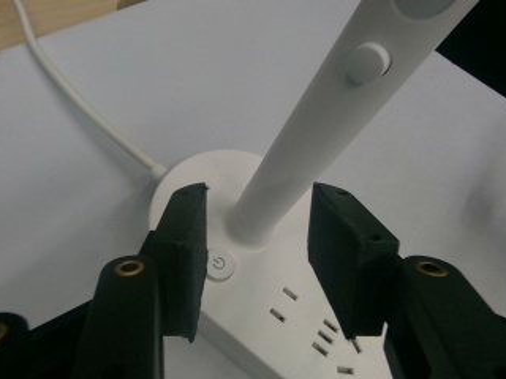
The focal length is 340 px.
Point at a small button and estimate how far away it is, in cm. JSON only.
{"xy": [222, 262], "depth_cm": 16.3}
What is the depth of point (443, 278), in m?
0.065
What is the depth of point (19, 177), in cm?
19.1
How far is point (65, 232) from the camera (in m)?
0.183
